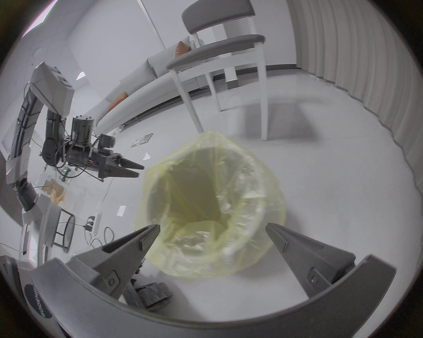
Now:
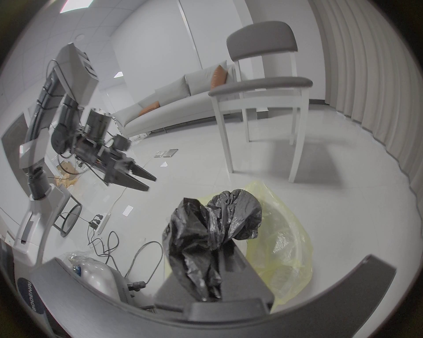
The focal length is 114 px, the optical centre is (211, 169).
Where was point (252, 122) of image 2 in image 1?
[223, 93]
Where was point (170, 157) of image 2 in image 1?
[146, 143]
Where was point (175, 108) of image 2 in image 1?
[143, 94]
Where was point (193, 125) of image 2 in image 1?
[164, 107]
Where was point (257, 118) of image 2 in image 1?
[227, 89]
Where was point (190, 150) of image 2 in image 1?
[164, 131]
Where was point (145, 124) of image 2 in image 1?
[117, 118]
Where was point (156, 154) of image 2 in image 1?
[132, 144]
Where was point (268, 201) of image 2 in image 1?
[224, 146]
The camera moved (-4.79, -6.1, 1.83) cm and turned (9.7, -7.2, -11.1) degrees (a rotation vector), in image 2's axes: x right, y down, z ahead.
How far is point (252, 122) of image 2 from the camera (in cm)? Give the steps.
Match in image 1: (223, 93)
Lens distortion: too large to triangulate
Estimated depth ~ 119.9 cm
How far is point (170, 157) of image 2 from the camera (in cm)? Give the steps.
Match in image 1: (146, 143)
Lens distortion: too large to triangulate
Estimated depth ~ 103.1 cm
